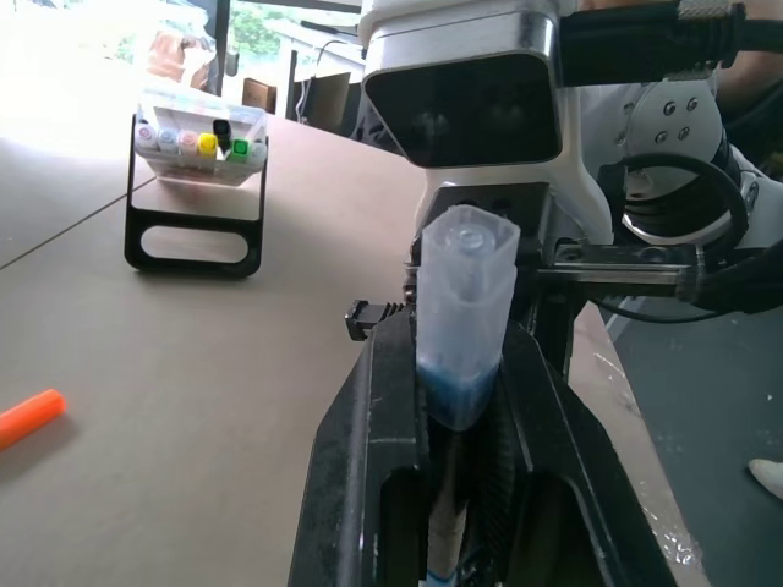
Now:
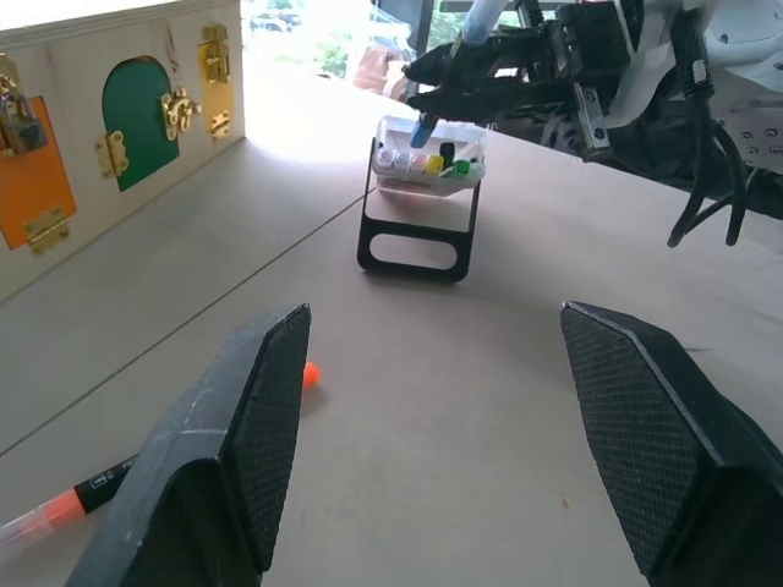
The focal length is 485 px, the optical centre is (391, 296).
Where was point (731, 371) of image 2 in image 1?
hidden
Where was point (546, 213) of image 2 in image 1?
[346, 202]
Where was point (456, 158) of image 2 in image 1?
[233, 137]
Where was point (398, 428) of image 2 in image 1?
[173, 450]
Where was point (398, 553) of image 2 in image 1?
out of view
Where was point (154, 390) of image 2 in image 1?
out of view
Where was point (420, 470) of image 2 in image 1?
[200, 494]
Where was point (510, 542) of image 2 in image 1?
hidden
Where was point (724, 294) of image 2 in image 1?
hidden
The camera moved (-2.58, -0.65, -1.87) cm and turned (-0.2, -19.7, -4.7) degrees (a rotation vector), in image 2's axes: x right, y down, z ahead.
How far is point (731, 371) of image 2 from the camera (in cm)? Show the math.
Match in image 1: hidden, so can't triangulate
Depth by eye ≈ 29.8 cm
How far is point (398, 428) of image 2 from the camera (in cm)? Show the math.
Match in image 1: (173, 450)
Lens distortion: small
With the camera's turn undone = (173, 450) rotated by (0.2, 19.7, 4.7) degrees = (342, 424)
Parallax in x = 342 − 398 = -56 px
Pixels from centre = 342 − 391 = -49 px
Depth = (focal length × move right − pixels from centre × move ahead) ÷ parallax = (485 × (-2.58) − (-49) × (-1.87)) ÷ (-56) = (-1251.3 − 91.63) ÷ (-56) = -1342.93 ÷ (-56) = 24.0 cm
